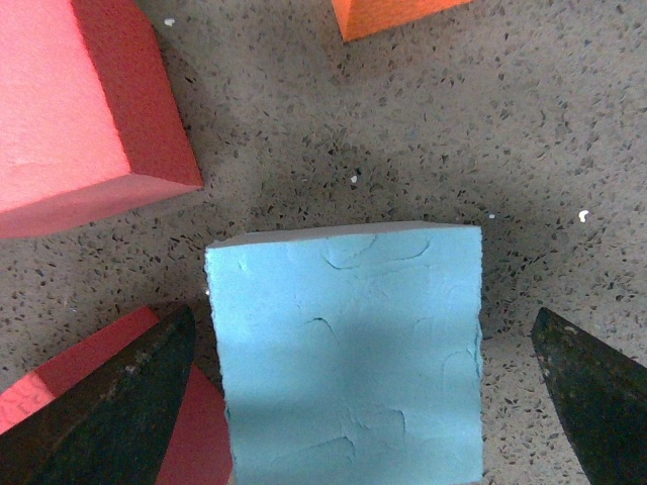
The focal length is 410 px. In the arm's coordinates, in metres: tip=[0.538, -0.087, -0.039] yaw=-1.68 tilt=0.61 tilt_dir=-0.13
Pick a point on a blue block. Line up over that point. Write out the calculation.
Blue block: pixel (349, 330)
Going straight down, the gripper lands at: (358, 333)
Gap right in the image ≈ -0.004 m
Gap up in the image ≈ 0.004 m
Image right, in the arm's axes = (cos(yaw), sin(yaw)) = (cos(-1.68), sin(-1.68)) = (-0.109, -0.994)
Image up, in the arm's axes = (-sin(yaw), cos(yaw)) = (0.994, -0.109)
Move = gap right · image right + gap up · image up = -0.004 · (-0.109, -0.994) + 0.004 · (0.994, -0.109) = (0.004, 0.004) m
Target = tip + move = (0.538, -0.087) + (0.004, 0.004) = (0.542, -0.083) m
Distance to move = √(0.004² + 0.004²) = 0.006 m
Lined up already (within 0.02 m)? 0.006 < 0.02, so yes
